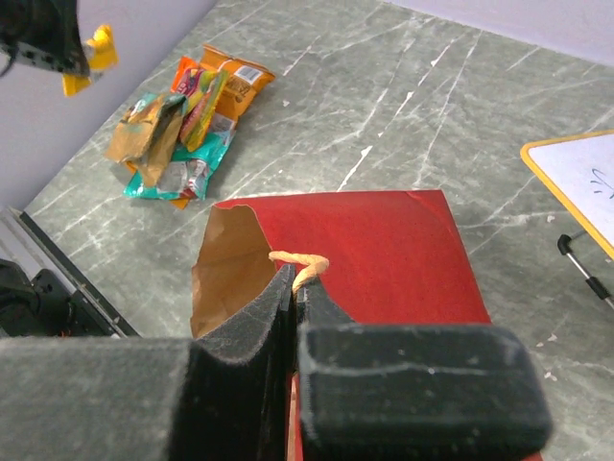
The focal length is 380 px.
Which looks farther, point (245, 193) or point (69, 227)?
point (69, 227)

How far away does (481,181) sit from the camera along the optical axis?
0.510m

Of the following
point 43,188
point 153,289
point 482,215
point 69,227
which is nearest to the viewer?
point 482,215

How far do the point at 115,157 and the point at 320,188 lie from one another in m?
0.348

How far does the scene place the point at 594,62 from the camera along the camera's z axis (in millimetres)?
536

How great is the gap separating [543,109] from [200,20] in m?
0.685

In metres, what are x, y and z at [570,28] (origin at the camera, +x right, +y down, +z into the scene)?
(0.364, -0.283, 0.530)

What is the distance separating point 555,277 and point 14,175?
2.948ft

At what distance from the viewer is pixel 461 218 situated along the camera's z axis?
0.497 m

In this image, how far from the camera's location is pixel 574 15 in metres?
0.513

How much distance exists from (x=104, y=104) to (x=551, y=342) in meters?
0.860

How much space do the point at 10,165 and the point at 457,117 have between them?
2.566 feet

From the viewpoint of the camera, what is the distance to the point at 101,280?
60.2 cm

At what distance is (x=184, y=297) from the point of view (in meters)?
0.553

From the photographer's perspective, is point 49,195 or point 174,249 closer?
point 174,249

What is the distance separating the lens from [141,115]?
1.961ft

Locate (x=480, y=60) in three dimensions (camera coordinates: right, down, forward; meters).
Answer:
(0.260, -0.261, 0.585)

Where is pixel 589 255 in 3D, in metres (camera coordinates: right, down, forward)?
(0.326, 0.033, 0.442)

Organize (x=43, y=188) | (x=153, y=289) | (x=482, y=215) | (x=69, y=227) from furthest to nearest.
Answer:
(x=43, y=188) → (x=69, y=227) → (x=153, y=289) → (x=482, y=215)

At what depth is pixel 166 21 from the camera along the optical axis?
77.6 centimetres

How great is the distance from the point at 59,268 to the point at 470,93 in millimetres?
724

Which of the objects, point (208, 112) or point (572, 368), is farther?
point (208, 112)

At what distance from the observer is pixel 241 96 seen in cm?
63.2
